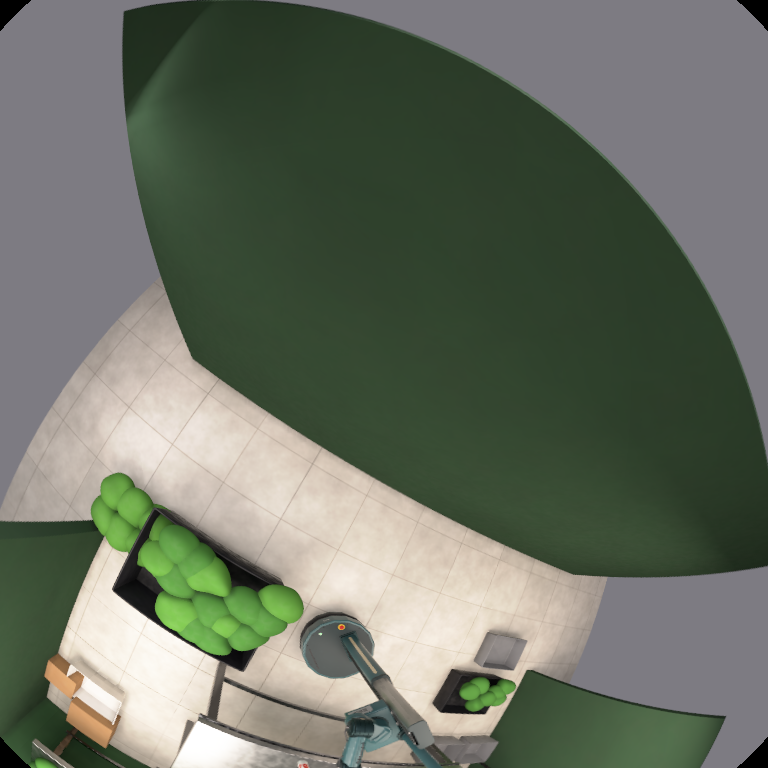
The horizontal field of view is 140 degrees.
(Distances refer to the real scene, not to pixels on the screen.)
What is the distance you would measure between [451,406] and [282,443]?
1.625 m

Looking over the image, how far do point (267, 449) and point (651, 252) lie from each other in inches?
95.13

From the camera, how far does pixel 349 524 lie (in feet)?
7.393

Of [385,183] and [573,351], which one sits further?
[573,351]

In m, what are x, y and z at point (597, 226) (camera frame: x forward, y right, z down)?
(0.409, 0.370, -0.273)

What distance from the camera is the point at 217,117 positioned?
49.5cm

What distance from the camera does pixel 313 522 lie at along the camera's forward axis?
2165 mm

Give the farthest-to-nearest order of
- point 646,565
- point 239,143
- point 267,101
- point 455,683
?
1. point 455,683
2. point 646,565
3. point 239,143
4. point 267,101

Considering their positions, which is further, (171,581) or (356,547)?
(356,547)

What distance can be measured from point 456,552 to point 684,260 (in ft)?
8.920

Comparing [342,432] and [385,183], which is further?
[342,432]

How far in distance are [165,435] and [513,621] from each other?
142.25 inches

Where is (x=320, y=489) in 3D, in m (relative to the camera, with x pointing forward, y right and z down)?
(2.277, -0.485, 0.806)

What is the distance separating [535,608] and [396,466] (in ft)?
8.180

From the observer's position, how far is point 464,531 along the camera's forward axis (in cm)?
255.5

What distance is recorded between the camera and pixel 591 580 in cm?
285.8

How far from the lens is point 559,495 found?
1277 millimetres

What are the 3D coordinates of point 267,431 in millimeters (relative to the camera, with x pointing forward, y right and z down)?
(2288, -896, 365)

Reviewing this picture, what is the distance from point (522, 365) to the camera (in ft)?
2.531

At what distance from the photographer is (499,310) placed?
2.203ft

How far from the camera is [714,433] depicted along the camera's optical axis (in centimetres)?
54.4

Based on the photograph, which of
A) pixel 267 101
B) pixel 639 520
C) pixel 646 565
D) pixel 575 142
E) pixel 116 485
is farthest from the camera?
pixel 646 565

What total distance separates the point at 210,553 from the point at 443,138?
2042mm
